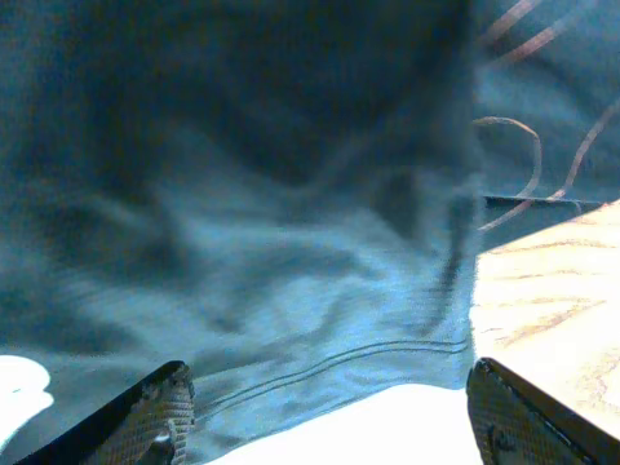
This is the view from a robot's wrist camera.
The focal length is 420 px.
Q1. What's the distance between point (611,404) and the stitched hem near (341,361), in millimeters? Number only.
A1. 124

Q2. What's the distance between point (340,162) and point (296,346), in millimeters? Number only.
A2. 63

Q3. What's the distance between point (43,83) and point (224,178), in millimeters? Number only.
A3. 50

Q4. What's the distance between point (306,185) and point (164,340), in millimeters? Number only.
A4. 67

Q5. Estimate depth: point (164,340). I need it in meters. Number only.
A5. 0.136

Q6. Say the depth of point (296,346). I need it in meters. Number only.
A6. 0.141

